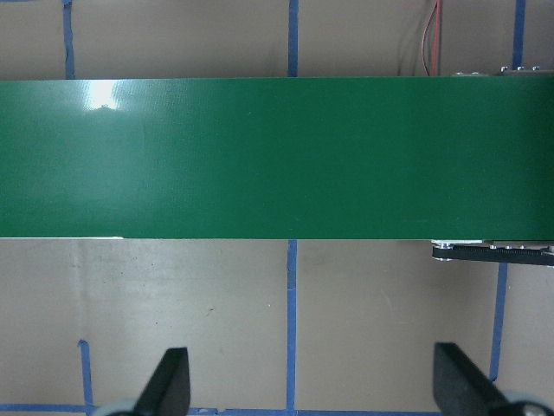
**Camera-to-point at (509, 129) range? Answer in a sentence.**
It's roughly 35.8 cm from the lens.

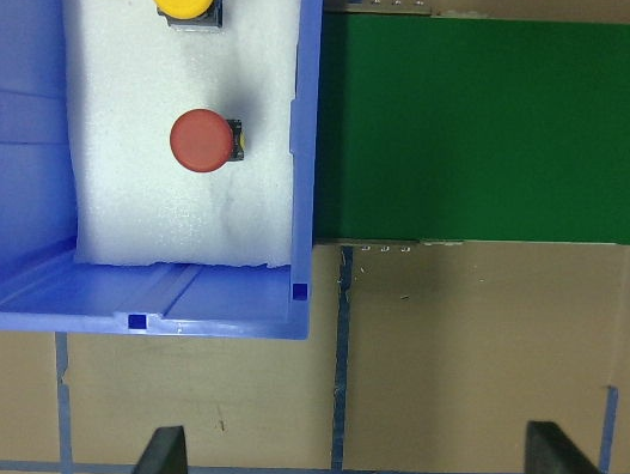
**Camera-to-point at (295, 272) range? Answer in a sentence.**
It's roughly 31.7 cm from the lens.

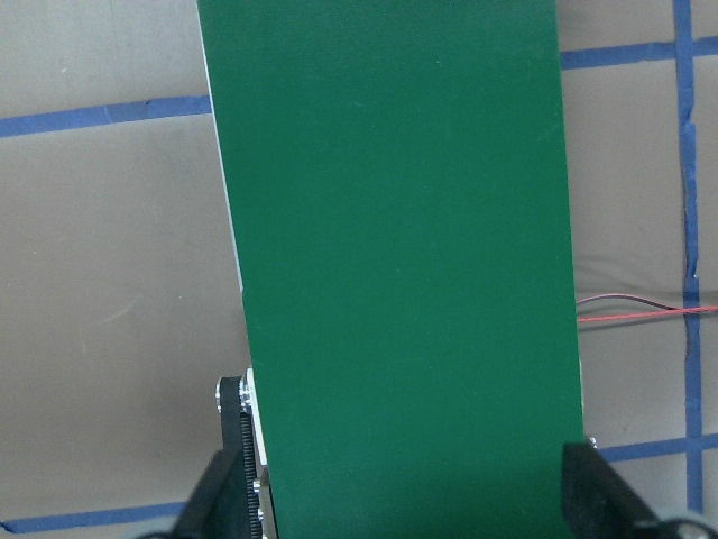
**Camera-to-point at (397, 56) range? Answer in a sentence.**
It's roughly 21.5 cm from the lens.

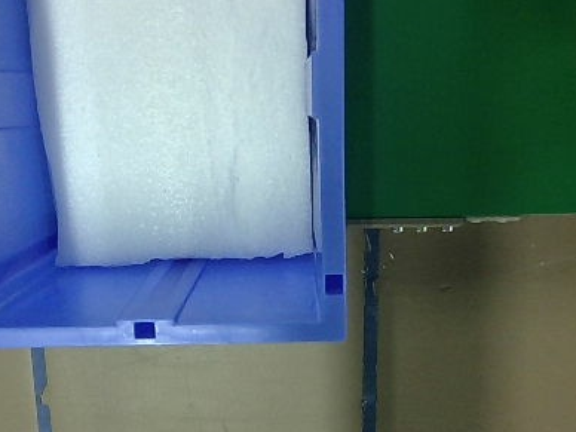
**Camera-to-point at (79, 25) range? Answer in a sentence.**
It's roughly 40.2 cm from the lens.

